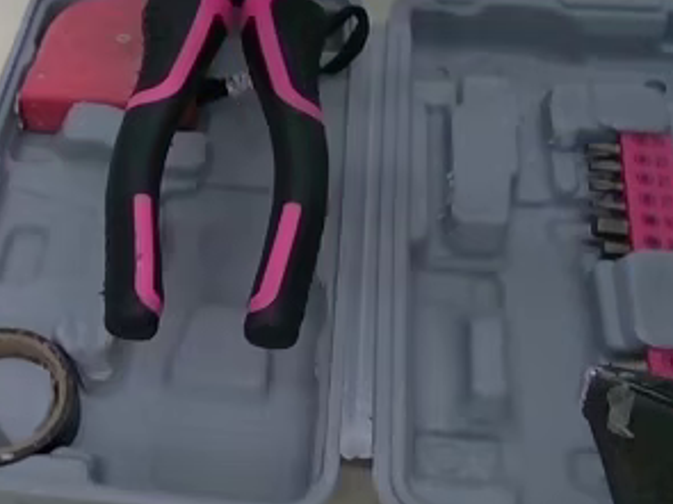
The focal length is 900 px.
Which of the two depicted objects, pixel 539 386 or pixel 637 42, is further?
pixel 637 42

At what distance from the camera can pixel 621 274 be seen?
255 millimetres

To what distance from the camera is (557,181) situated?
0.283m

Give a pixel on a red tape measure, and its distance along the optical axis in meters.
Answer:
[78,80], 0.287 meters

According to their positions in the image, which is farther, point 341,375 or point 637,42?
point 637,42

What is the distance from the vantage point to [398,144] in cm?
27.6

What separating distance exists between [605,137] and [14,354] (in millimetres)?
188

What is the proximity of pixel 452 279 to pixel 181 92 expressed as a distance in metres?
0.099

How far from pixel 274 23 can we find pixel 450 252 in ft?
0.278

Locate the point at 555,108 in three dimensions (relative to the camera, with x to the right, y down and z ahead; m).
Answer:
(0.066, -0.044, 0.291)

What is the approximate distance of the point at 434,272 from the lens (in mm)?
268

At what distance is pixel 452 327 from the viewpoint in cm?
25.7

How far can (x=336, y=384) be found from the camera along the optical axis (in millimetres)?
227

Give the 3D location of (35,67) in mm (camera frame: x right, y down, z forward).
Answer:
(-100, -62, 291)

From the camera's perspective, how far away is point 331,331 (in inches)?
9.42

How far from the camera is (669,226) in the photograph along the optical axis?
0.869 feet

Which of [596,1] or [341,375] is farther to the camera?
[596,1]

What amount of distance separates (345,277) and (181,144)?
0.074 meters
